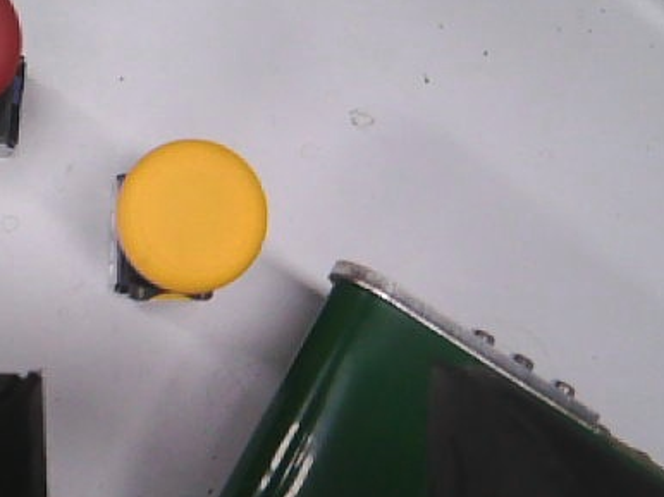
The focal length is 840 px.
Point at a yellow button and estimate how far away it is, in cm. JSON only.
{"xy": [193, 207], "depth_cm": 21.0}
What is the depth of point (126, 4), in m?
0.289
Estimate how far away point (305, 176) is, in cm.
29.7
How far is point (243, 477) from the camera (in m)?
0.218
